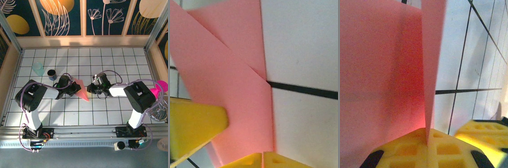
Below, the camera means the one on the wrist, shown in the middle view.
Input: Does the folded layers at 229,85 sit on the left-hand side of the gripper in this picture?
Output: yes
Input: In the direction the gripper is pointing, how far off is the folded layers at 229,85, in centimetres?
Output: About 4.9 cm along the axis.
